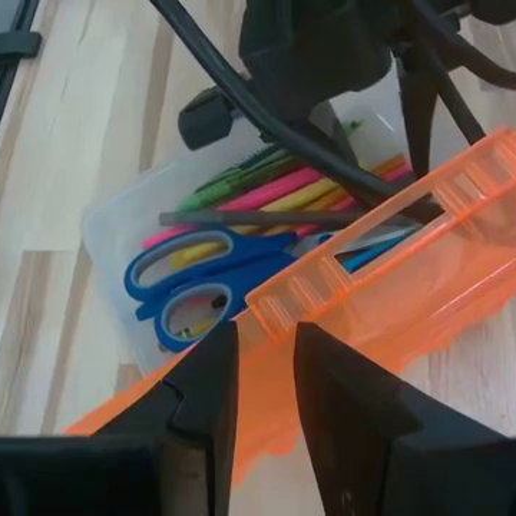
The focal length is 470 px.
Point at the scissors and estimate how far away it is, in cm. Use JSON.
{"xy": [222, 277], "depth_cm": 27.4}
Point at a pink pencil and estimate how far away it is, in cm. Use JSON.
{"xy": [254, 199], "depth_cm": 28.1}
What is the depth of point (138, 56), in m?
0.380
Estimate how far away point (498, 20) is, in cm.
19.1
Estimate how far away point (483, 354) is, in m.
0.245
